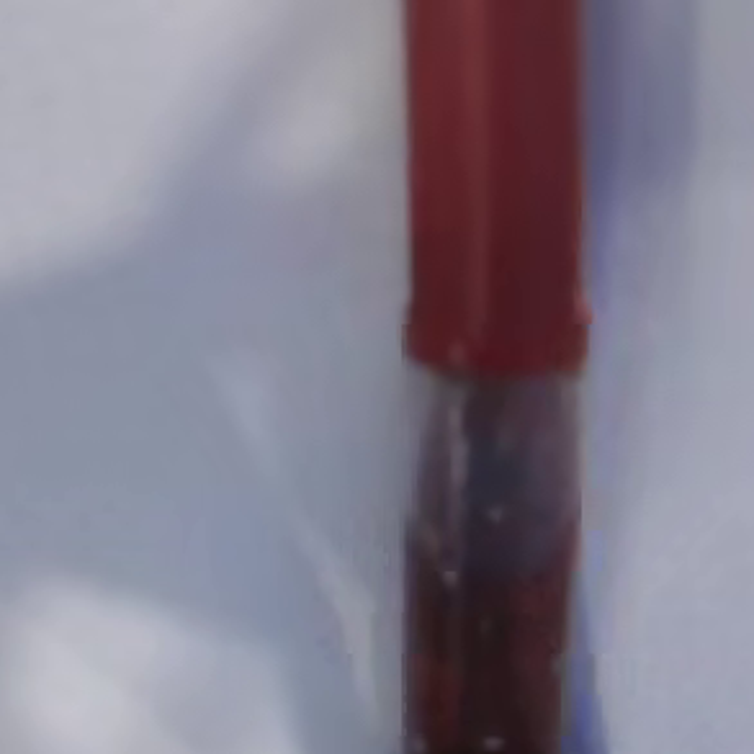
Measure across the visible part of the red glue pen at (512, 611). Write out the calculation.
Actual size ≈ 1.4 cm
Opposite edges: (406, 611), (571, 612)
Size in pixels = √((571 - 406)² + (612 - 611)²) = 165 px
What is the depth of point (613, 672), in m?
0.12
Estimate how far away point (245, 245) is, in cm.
10.1
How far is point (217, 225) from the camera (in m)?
0.10
